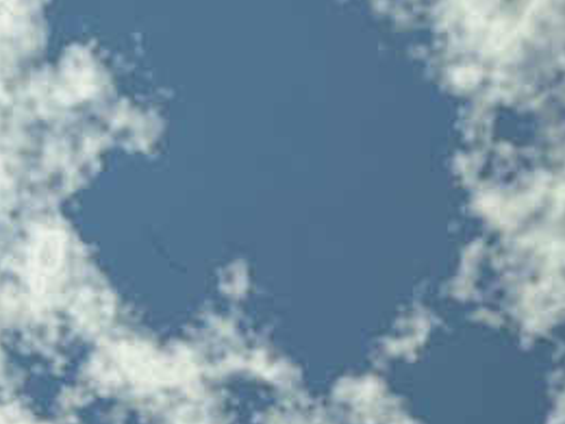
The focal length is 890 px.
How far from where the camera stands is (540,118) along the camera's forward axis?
0.738 ft

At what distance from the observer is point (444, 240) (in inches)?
9.12

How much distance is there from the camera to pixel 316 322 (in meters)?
0.236

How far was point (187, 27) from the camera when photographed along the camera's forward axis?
21.8 cm
